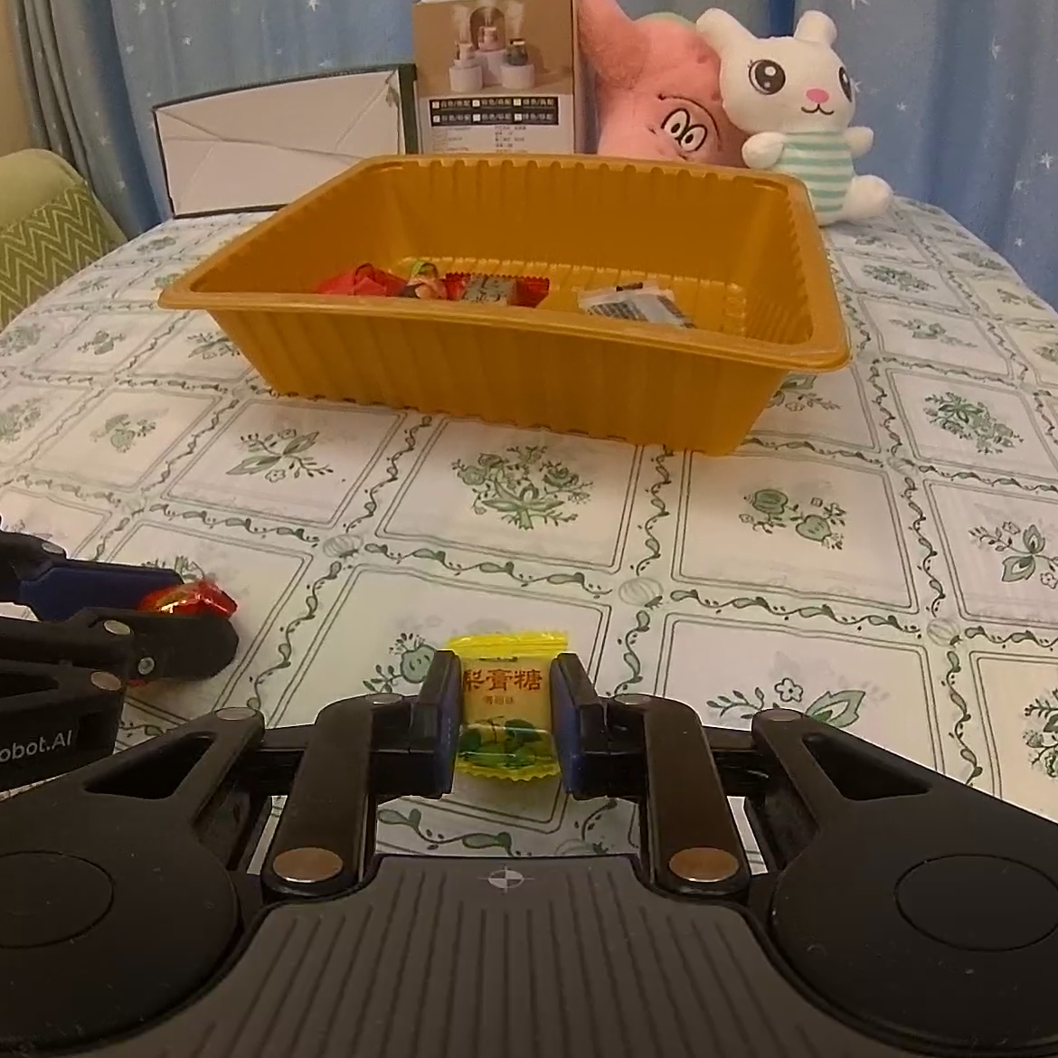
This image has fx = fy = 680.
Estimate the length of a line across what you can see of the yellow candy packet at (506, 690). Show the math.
True size ≈ 3.2 cm
Edge pixels: (506, 633), (506, 779)
Apparent size = 779 - 633 = 146 px
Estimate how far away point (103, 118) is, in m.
1.073
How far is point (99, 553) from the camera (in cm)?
23.1
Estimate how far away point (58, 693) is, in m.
0.105
